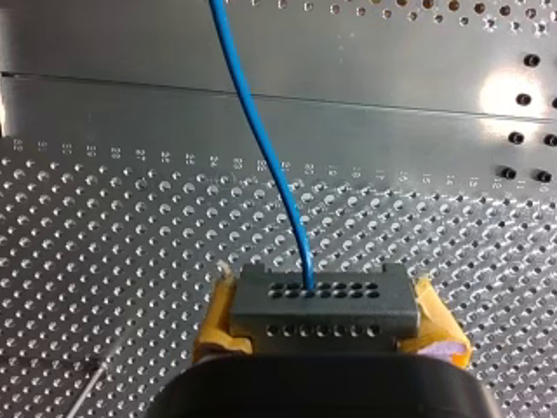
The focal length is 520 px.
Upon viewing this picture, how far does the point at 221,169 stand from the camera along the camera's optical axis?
1.457 feet

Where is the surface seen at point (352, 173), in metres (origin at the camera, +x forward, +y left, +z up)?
(0.438, -0.062, 0.030)

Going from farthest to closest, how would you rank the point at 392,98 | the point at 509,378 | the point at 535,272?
1. the point at 509,378
2. the point at 535,272
3. the point at 392,98

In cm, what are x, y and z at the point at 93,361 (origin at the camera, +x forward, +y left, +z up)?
(50.2, 17.3, -14.3)

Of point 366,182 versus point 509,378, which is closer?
point 366,182

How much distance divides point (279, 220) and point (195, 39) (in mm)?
160

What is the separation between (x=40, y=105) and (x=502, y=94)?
0.37 m

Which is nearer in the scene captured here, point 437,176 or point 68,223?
point 437,176

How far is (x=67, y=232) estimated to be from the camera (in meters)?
0.47

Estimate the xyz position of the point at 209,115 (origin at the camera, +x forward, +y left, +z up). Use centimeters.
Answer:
(43.2, 5.5, 7.5)

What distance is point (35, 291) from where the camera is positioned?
0.48 metres

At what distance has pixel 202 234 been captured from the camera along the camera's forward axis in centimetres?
46.0

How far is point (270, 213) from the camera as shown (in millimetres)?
452

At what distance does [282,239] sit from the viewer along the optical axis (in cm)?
46.0

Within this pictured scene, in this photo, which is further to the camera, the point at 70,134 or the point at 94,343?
the point at 94,343

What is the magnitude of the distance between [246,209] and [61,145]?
158 millimetres

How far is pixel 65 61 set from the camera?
42.7cm

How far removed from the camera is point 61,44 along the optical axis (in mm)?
424

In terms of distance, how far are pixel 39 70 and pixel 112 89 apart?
5.7 centimetres

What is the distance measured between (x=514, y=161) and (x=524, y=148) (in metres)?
0.01

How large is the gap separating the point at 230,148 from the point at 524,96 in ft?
0.79

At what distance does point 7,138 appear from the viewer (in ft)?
1.47

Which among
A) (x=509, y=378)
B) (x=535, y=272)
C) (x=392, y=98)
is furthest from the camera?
(x=509, y=378)
